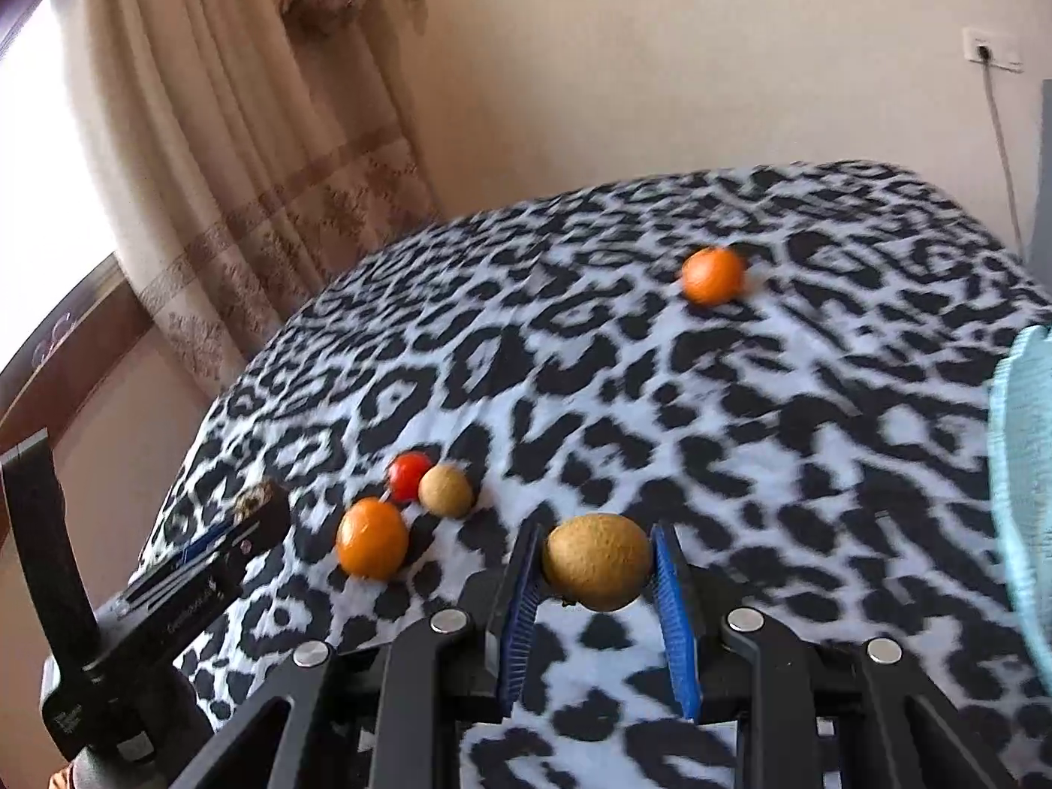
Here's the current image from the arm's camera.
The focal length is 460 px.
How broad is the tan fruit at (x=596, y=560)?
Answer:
3 cm.
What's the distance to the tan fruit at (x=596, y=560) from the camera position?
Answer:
11 cm.
